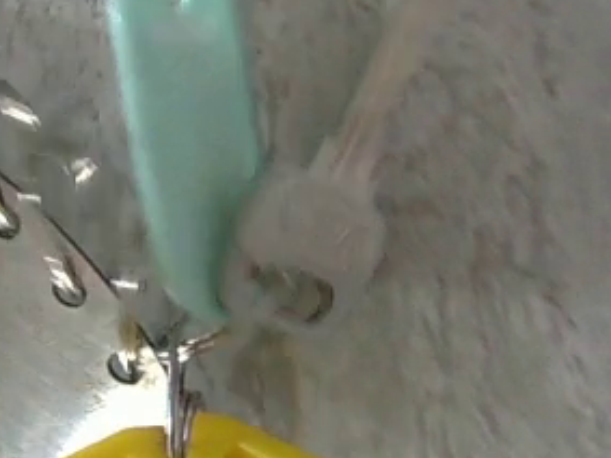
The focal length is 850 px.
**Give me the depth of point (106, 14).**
Approximately 0.112 meters.

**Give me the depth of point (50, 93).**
Approximately 0.115 meters.

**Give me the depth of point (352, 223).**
Approximately 0.117 meters.

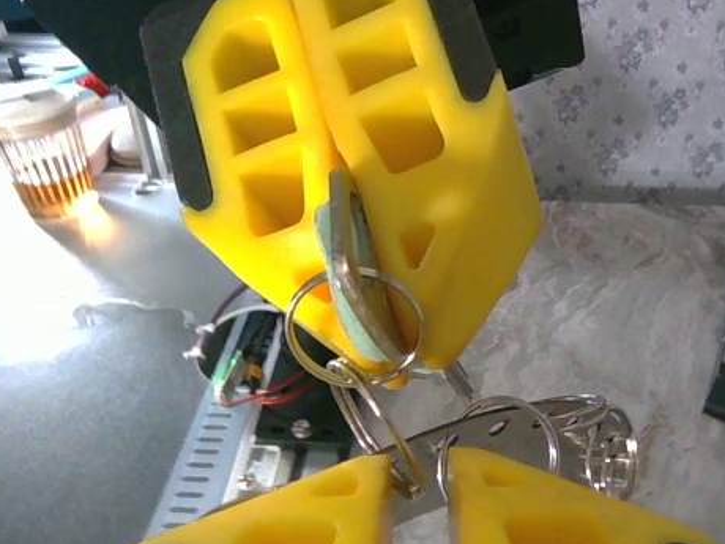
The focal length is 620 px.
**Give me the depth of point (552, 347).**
Approximately 0.509 meters.

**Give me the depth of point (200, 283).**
Approximately 0.599 meters.

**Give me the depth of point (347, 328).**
Approximately 0.076 meters.

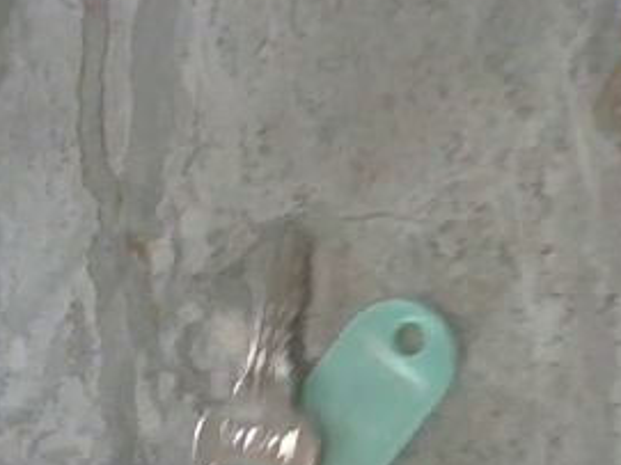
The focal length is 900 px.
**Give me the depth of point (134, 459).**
Approximately 0.170 meters.

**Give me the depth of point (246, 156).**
Approximately 0.178 meters.

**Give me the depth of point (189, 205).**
Approximately 0.180 meters.

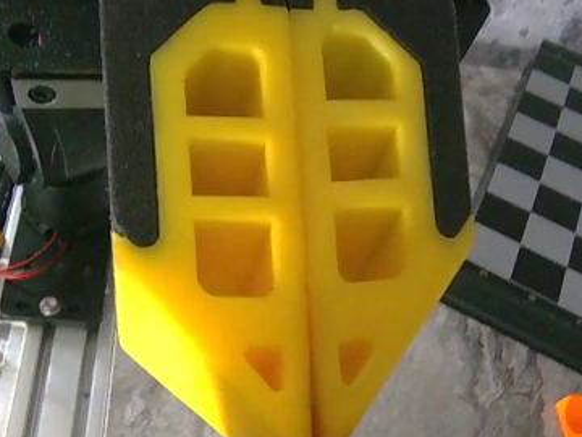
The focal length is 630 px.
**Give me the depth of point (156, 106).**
Approximately 0.083 meters.

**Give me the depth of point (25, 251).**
Approximately 0.449 meters.

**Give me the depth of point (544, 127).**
Approximately 0.618 meters.

